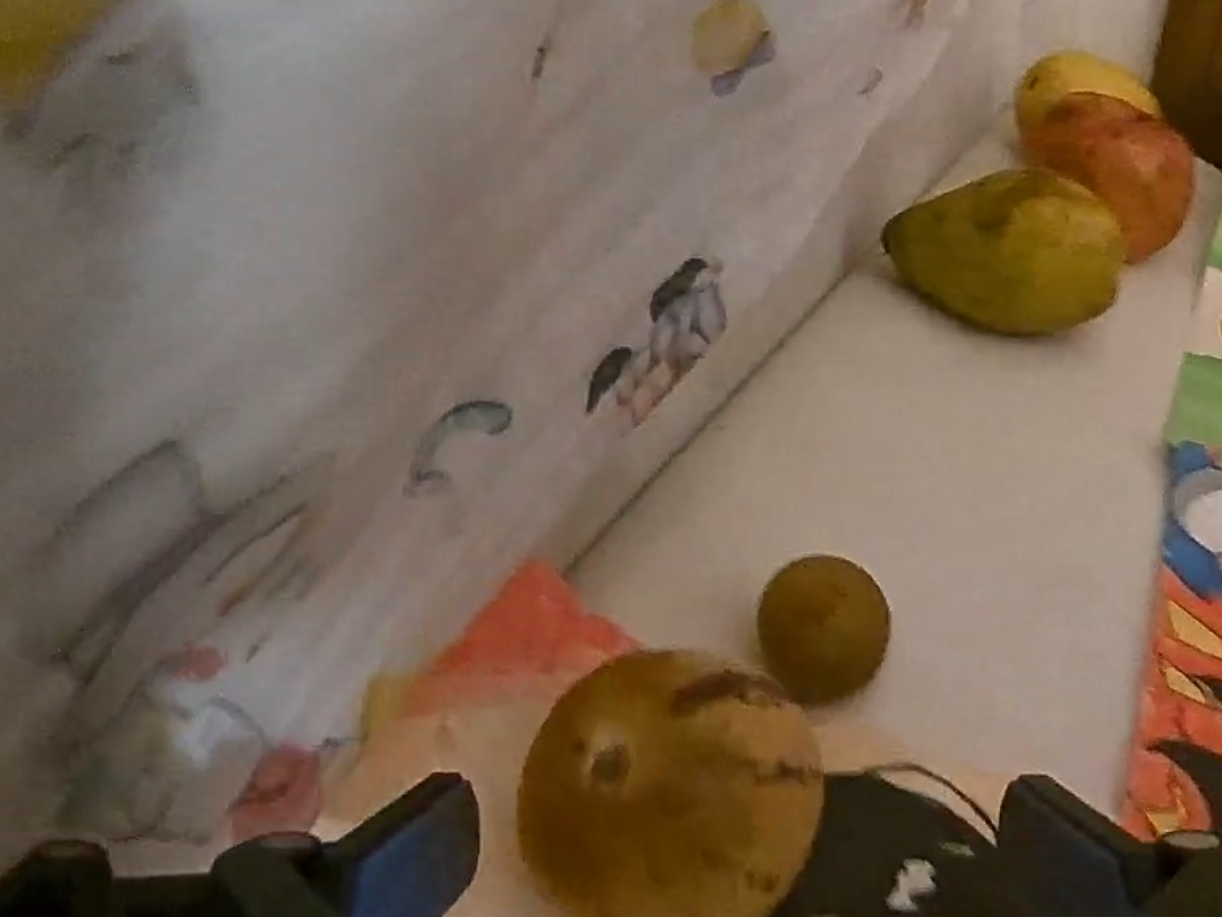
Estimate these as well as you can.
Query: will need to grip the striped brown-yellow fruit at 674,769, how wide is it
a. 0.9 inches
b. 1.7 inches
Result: b
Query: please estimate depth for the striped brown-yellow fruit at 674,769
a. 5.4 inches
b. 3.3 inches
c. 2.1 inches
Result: a
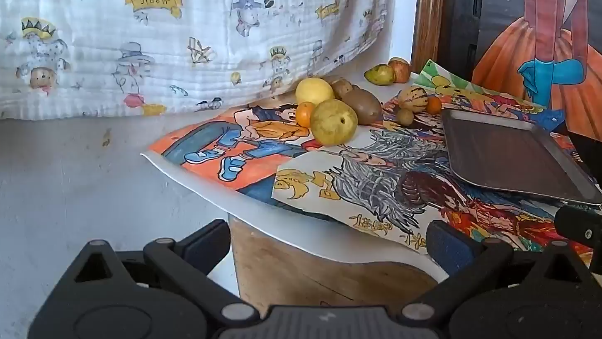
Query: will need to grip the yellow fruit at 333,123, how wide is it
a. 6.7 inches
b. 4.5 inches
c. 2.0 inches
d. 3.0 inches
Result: c
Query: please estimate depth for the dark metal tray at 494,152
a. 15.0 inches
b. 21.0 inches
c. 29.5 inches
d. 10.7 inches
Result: a
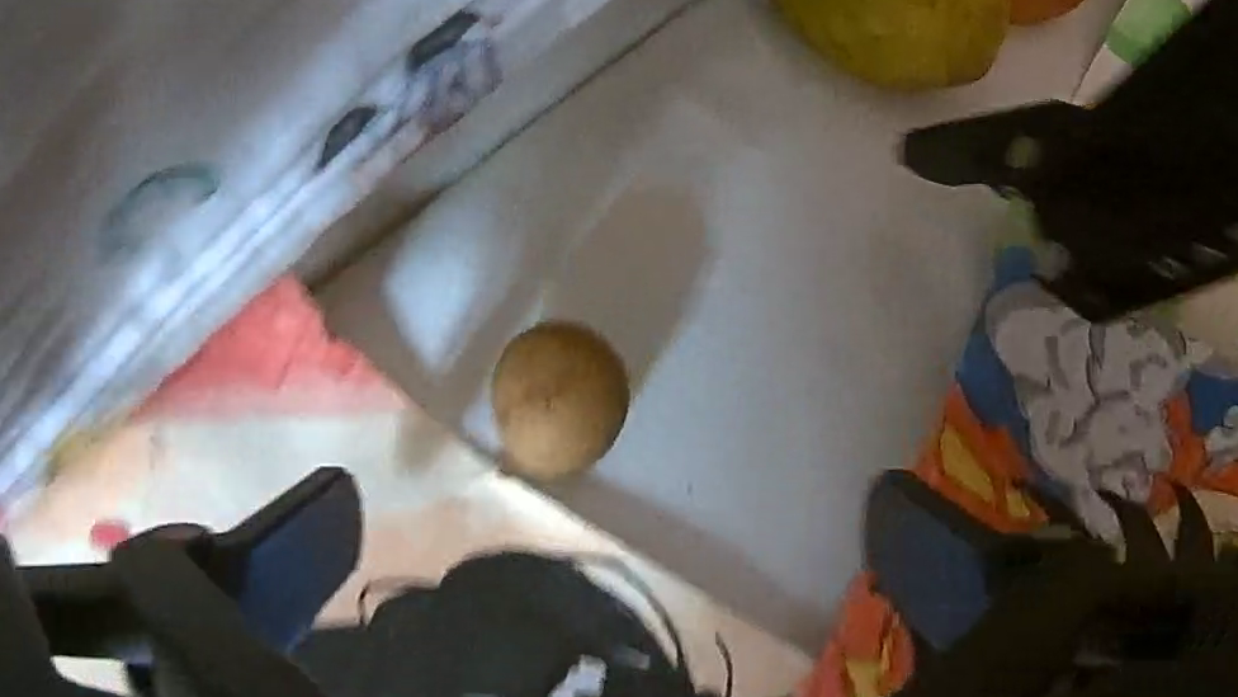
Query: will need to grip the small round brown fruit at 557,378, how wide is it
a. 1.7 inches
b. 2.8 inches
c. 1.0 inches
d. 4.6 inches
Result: c
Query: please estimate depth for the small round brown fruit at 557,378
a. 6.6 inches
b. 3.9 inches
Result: a
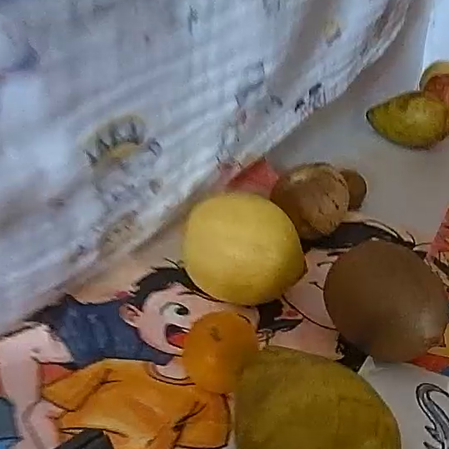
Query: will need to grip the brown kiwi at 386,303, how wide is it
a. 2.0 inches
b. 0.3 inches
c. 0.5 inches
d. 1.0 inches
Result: a
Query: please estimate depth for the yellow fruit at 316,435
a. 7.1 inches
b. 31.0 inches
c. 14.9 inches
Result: a
